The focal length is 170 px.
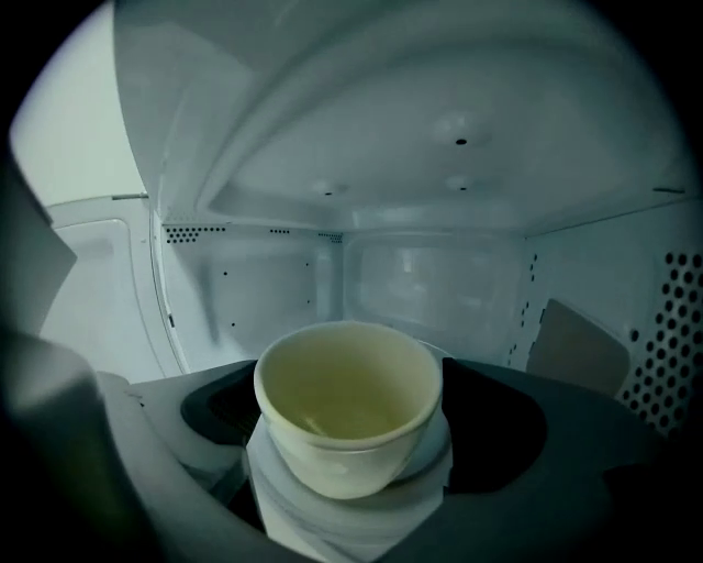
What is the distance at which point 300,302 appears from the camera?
0.905 feet

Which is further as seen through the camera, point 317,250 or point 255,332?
point 317,250

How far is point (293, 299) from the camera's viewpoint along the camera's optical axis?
0.263 metres

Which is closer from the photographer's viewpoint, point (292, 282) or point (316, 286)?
point (292, 282)

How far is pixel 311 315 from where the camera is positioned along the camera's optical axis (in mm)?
298

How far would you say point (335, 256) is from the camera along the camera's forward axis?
0.334 metres

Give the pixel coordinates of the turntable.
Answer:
[434, 444]

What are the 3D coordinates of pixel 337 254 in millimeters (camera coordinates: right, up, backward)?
(-30, 52, -337)

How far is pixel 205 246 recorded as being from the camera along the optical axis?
14.4 cm

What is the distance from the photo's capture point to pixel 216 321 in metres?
0.164

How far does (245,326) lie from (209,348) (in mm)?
54

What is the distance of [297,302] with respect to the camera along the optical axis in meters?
0.270

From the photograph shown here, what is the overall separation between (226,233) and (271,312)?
125mm

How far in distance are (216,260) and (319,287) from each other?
0.182m

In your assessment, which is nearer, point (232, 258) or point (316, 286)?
point (232, 258)

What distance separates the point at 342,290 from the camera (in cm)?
35.5

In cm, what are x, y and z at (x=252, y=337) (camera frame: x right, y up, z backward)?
(-13.8, -7.9, -20.2)

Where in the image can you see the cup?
[349,401]
